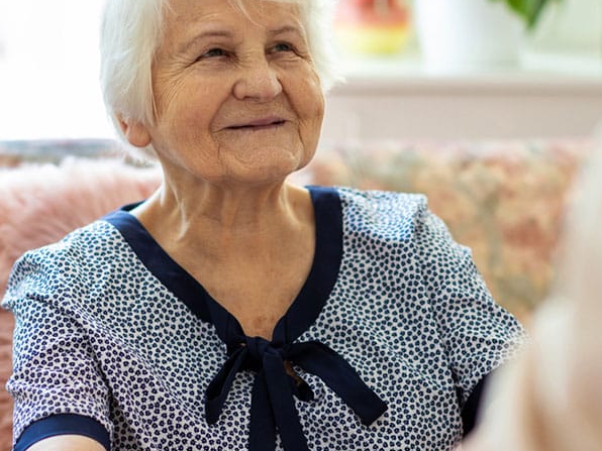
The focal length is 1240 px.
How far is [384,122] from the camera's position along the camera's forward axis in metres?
2.91

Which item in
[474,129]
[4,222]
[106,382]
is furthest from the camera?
[474,129]

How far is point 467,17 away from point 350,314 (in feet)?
5.59

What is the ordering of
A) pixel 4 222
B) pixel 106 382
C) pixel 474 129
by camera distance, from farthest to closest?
pixel 474 129 > pixel 4 222 > pixel 106 382

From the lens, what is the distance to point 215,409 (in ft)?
4.62

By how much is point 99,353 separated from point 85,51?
1.47m

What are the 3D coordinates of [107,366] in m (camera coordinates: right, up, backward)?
(-0.22, -0.16, -1.38)

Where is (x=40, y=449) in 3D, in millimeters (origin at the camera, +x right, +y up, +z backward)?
(-256, -220, -1211)

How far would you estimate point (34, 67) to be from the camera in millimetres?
2708

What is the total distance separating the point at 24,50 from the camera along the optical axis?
2.70 meters

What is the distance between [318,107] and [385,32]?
1.74 meters

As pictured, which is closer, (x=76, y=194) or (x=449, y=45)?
(x=76, y=194)

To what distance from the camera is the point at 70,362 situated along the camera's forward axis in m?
1.34

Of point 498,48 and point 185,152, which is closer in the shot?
point 185,152

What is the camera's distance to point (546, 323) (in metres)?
0.69

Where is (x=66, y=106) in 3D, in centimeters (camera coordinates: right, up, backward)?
(-52, 27, -278)

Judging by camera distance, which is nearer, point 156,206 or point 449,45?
point 156,206

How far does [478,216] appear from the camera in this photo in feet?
6.25

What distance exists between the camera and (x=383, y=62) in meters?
3.16

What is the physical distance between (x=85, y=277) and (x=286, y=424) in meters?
0.29

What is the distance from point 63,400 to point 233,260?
12.6 inches

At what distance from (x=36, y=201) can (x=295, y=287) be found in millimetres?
401

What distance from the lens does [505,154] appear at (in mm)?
2019
